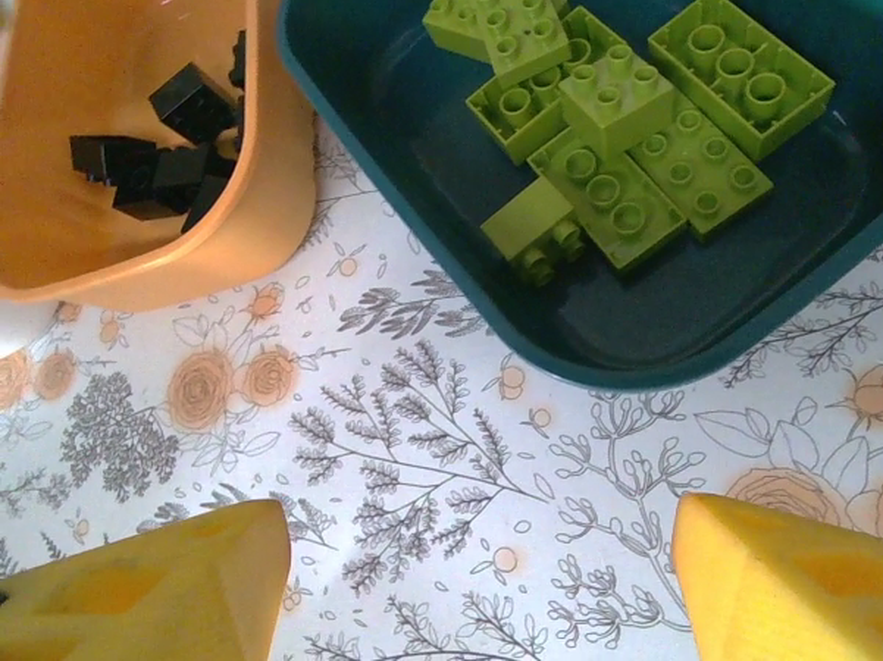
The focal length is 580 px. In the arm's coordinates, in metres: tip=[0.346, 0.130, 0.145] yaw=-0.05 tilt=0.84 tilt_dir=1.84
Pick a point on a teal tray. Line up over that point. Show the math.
Teal tray: pixel (661, 341)
Where the gripper would land: (598, 517)
Error right in the picture ≈ 0.030 m
Error up in the picture ≈ 0.063 m
Picture right, in the arm's axes = (cos(yaw), sin(yaw)) = (cos(-0.05), sin(-0.05)) = (0.999, -0.050)
Picture up, in the arm's axes = (-sin(yaw), cos(yaw)) = (0.050, 0.999)
Move = error right × picture right + error up × picture up = 0.030 × (0.999, -0.050) + 0.063 × (0.050, 0.999) = (0.033, 0.061) m
Goal = tip + move = (0.346, 0.130) + (0.033, 0.061) = (0.379, 0.191) m
Length of the move = √(0.033² + 0.061²) = 0.069 m
Lined up before the move (within 0.02 m)? 0.069 ≥ 0.02, so no
